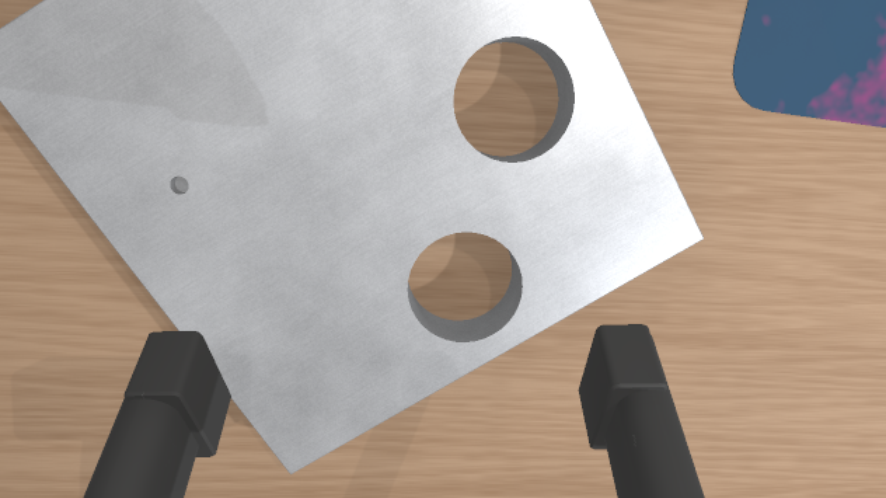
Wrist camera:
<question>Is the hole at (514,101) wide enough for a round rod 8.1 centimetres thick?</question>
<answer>No</answer>
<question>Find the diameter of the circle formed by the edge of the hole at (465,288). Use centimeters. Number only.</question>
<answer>4.2</answer>
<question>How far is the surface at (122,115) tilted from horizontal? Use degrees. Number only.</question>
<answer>0</answer>
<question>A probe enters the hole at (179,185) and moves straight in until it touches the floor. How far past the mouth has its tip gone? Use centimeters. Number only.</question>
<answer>0.4</answer>
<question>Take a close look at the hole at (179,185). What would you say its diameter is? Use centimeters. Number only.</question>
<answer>0.6</answer>
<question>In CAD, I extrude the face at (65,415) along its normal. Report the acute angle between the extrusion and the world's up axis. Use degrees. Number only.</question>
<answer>0</answer>
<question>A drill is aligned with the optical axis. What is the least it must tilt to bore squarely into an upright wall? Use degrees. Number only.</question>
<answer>75</answer>
